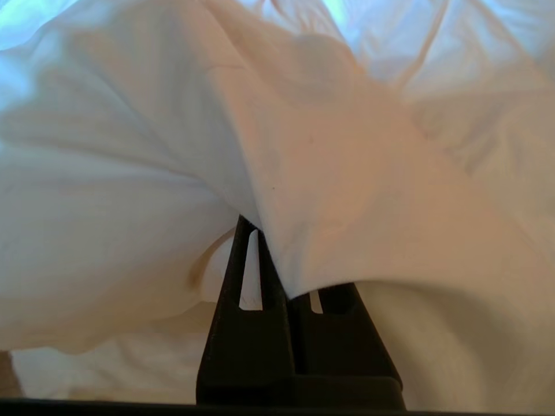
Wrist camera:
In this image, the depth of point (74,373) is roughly 30.5 cm.
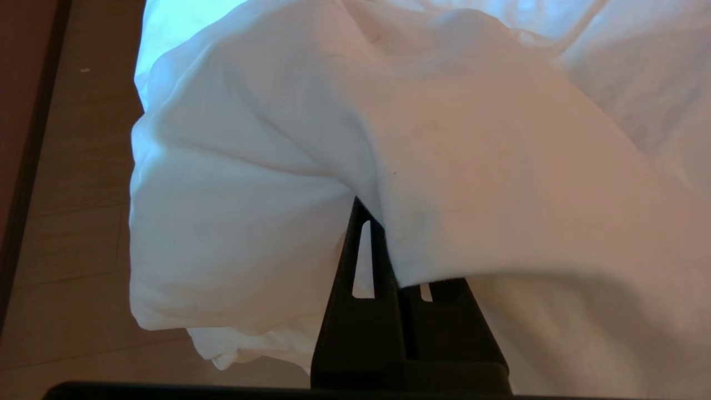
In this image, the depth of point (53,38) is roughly 131.4 cm.
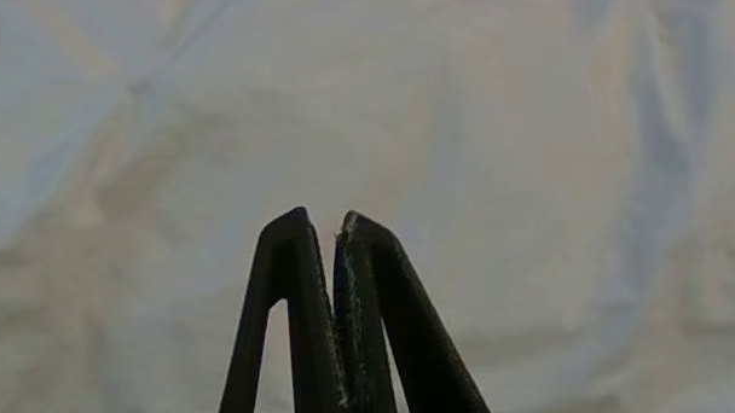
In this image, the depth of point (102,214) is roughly 41.6 cm.
